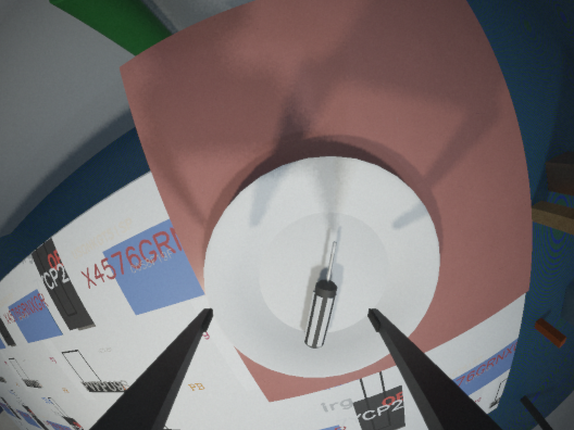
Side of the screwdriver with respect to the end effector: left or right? Right
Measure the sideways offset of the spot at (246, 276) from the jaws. 3.8 centimetres to the left
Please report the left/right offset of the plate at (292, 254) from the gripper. 0.4 centimetres to the right
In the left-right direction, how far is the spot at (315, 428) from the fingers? 4.7 centimetres to the right
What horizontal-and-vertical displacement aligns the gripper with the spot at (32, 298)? 39.9 centimetres to the left / 7.2 centimetres down
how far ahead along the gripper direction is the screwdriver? Around 4.6 centimetres
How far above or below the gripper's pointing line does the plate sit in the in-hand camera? 1.8 centimetres up
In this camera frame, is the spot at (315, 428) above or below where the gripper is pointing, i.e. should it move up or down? Down
